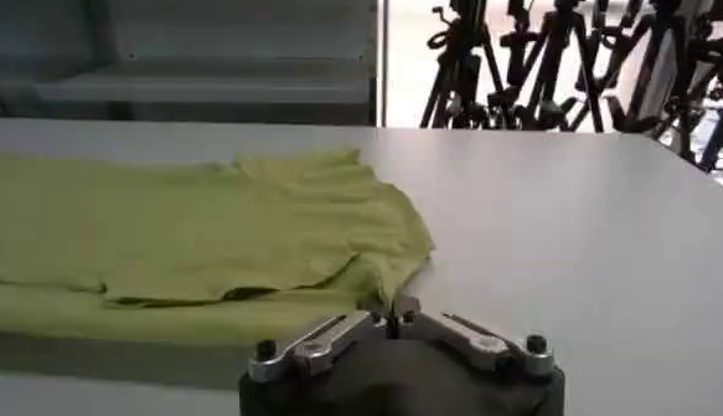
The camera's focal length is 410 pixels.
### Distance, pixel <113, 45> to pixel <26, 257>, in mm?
1352 mm.

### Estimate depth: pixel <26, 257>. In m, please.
0.330 m.

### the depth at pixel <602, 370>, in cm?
23.1 cm.

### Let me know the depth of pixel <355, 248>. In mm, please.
321 mm.

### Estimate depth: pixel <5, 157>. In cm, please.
50.4 cm.

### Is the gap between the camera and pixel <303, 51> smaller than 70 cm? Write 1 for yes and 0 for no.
0

